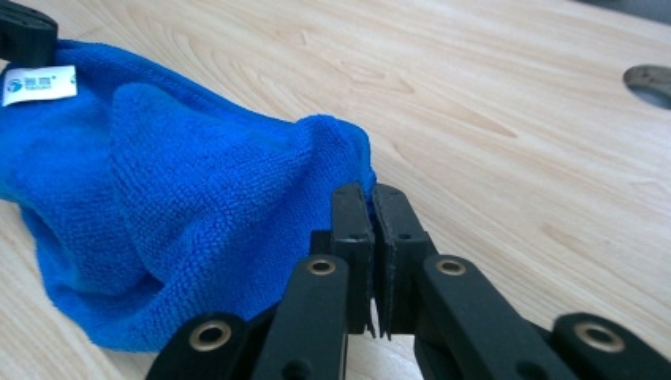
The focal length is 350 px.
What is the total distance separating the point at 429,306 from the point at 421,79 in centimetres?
21.0

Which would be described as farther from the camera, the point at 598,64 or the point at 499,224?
the point at 598,64

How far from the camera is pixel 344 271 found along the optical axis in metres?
0.069

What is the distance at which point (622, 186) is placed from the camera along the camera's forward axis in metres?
0.187

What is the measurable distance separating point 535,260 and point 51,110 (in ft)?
0.820

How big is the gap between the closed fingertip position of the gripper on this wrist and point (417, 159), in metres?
0.102

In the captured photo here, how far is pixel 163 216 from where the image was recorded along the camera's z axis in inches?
3.98

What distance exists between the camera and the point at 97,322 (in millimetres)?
122

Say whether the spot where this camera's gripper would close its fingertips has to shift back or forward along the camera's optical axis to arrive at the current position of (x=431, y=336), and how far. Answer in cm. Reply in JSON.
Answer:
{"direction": "back", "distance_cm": 4.5}

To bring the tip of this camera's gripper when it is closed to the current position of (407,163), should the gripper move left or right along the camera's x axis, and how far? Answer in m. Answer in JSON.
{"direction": "right", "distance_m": 0.034}

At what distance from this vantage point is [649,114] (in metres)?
0.217

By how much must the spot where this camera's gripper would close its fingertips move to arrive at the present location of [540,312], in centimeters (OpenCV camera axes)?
(8.1, 4.7, 3.7)

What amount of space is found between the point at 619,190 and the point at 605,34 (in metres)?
0.162

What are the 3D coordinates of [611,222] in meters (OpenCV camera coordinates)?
(0.141, 0.017, 0.174)

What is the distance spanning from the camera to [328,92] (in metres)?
0.240

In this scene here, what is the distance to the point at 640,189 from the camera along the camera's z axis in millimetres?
185

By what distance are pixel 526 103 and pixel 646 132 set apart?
0.070 meters

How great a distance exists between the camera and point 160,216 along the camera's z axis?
10.1cm

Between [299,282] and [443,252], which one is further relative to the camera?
[443,252]

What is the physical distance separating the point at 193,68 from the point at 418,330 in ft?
0.842

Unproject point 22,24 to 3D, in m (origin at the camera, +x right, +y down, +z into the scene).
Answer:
(-0.156, -0.083, 0.172)

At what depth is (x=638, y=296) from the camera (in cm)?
15.3

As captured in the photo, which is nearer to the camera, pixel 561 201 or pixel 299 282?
pixel 299 282

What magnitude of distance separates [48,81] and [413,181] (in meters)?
0.202

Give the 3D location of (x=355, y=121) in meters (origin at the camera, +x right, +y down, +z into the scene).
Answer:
(0.013, -0.044, 0.222)

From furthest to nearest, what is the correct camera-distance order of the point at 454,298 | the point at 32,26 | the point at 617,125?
1. the point at 617,125
2. the point at 32,26
3. the point at 454,298

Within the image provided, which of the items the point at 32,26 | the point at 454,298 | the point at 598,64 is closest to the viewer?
the point at 454,298
